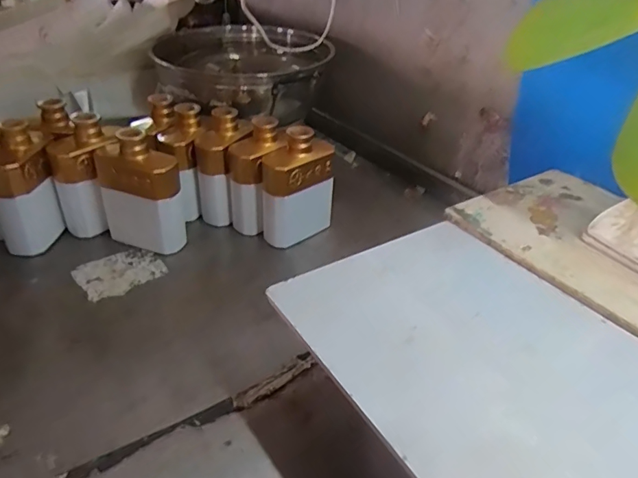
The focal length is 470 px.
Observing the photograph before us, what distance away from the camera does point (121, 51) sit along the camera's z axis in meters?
0.820

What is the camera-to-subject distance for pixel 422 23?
0.724 meters

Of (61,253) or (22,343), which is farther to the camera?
(61,253)

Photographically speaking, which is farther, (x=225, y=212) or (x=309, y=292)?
(x=225, y=212)

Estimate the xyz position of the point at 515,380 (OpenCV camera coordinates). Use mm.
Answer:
(228, 165, 542)

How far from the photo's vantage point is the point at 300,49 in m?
0.820

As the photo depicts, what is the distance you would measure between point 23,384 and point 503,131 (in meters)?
0.695

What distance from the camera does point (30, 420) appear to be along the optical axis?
18.53 inches

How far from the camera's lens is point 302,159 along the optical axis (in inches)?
24.53

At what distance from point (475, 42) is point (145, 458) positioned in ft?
2.195

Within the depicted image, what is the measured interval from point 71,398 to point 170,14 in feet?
2.113

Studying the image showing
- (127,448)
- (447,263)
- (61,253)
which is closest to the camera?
(127,448)

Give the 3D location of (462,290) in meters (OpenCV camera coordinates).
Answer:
(0.163, 0.059, 0.528)

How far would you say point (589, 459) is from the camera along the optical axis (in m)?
0.515

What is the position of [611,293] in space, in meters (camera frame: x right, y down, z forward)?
(0.266, 0.050, 0.423)

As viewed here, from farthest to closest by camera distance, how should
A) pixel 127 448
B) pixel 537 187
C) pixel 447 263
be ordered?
pixel 537 187 → pixel 447 263 → pixel 127 448

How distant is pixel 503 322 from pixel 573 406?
4.71 inches

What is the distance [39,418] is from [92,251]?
249 millimetres

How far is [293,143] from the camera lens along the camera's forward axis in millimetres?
610

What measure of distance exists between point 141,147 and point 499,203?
0.447 meters

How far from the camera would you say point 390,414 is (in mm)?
542

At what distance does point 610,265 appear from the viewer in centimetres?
45.6

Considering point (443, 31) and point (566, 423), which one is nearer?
point (566, 423)
